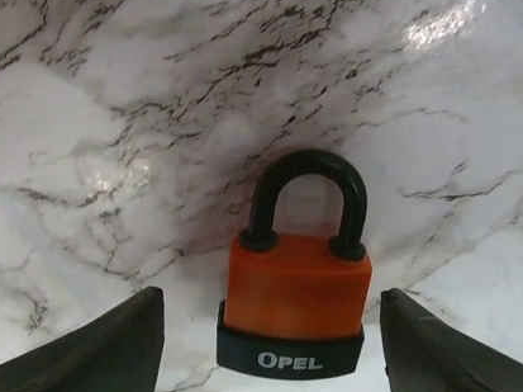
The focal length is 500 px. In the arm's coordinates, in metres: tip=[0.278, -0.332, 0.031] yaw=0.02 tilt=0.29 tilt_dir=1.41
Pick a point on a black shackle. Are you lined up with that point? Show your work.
Black shackle: at (257, 239)
Where the gripper would land: (272, 294)
Offset right in the image: about -0.004 m
Offset up in the image: about 0.016 m
Image right, in the arm's axes = (cos(yaw), sin(yaw)) = (cos(0.02), sin(0.02)) = (1.000, 0.020)
Image up, in the arm's axes = (-sin(yaw), cos(yaw)) = (-0.020, 1.000)
Move = offset right * image right + offset up * image up = -0.004 * (1.000, 0.020) + 0.016 * (-0.020, 1.000) = (-0.004, 0.016) m
New position = tip + move = (0.278, -0.332) + (-0.004, 0.016) = (0.274, -0.316) m
Distance to move = sqrt((-0.004)^2 + 0.016^2) = 0.016 m
Lined up (within 0.02 m)? 0.016 < 0.02, so yes
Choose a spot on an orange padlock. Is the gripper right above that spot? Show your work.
Orange padlock: at (291, 311)
Where the gripper would land: (272, 294)
Offset right in the image: about 0.005 m
Offset up in the image: about 0.000 m
Image right, in the arm's axes = (cos(yaw), sin(yaw)) = (cos(0.02), sin(0.02)) = (1.000, 0.020)
Image up, in the arm's axes = (-sin(yaw), cos(yaw)) = (-0.020, 1.000)
Move = offset right * image right + offset up * image up = 0.005 * (1.000, 0.020) + 0.000 * (-0.020, 1.000) = (0.005, 0.000) m
New position = tip + move = (0.278, -0.332) + (0.005, 0.000) = (0.283, -0.332) m
Distance to move = sqrt(0.005^2 + 0.000^2) = 0.005 m
Lined up (within 0.02 m)? 0.005 < 0.02, so yes
